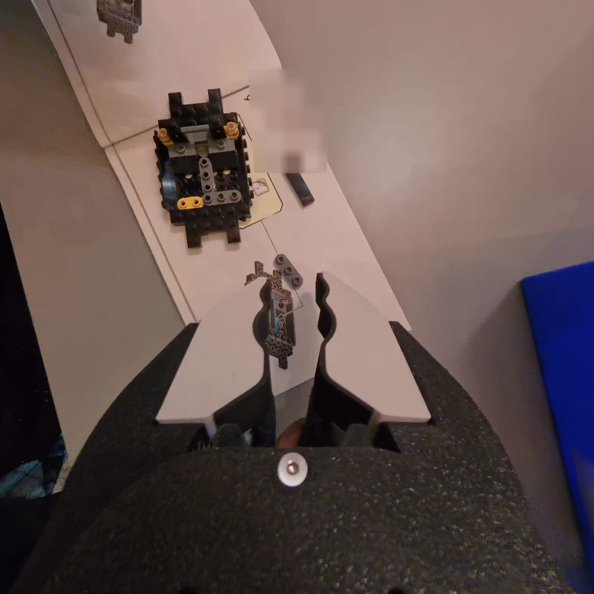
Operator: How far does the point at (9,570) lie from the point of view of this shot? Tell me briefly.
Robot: In this image, the depth of the point at (9,570) is roughly 16.8 centimeters.
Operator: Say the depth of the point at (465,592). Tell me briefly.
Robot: The camera is separated from the point at (465,592) by 3.6 centimeters.
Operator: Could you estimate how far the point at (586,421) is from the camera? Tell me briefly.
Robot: The distance between the lens and the point at (586,421) is 13.7 centimeters.
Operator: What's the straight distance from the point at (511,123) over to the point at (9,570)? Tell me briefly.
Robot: The distance of the point at (511,123) from the point at (9,570) is about 45.7 centimeters.
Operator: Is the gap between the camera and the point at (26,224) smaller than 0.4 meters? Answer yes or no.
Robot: yes
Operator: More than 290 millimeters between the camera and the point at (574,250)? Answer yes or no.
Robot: no
